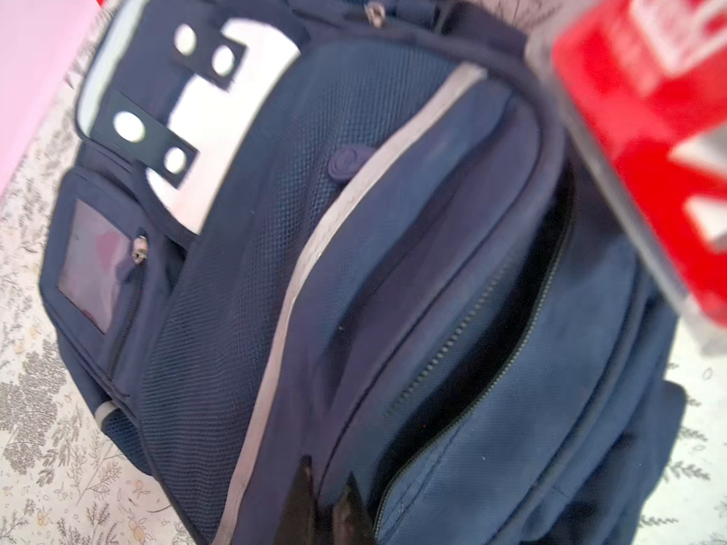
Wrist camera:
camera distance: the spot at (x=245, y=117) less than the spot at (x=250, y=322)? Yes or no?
No.
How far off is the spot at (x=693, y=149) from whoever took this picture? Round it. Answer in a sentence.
The camera is separated from the spot at (x=693, y=149) by 3 in.
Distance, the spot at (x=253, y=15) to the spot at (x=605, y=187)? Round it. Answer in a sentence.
A straight line from the spot at (x=253, y=15) to the spot at (x=605, y=187) would be 8 in long.
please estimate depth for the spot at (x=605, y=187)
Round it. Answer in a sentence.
The spot at (x=605, y=187) has a depth from the camera of 4 in.
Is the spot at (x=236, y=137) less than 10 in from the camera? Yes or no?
Yes.
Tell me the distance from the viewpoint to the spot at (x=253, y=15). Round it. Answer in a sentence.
Measured from the camera, the spot at (x=253, y=15) is 7 in away.
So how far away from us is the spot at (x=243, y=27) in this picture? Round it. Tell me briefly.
The spot at (x=243, y=27) is at a depth of 7 in.
